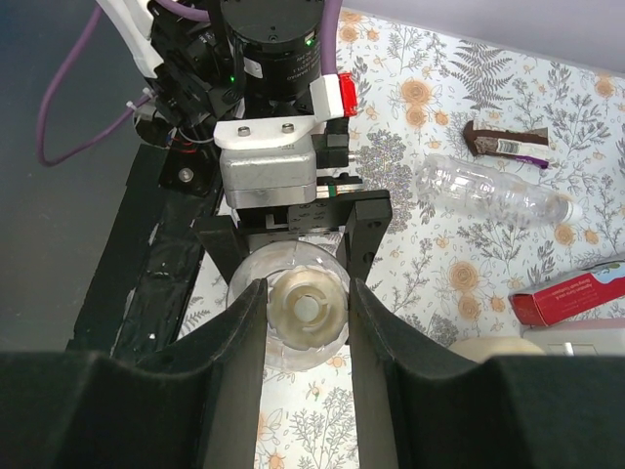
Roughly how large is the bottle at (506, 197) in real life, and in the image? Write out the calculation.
Real size: about 21.4 cm
Endpoints: (416, 172), (580, 218)
Size in pixels = sqrt((580 - 416)^2 + (218 - 172)^2) = 170 px
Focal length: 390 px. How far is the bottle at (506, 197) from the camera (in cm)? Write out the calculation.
Depth = focal length * real size / size in pixels = 390 * 21.4 / 170 = 49.1 cm
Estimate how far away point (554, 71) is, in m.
0.595
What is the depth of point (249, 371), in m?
0.097
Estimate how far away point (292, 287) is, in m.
0.143
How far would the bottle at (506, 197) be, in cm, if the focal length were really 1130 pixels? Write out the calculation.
Depth = focal length * real size / size in pixels = 1130 * 21.4 / 170 = 142.2 cm
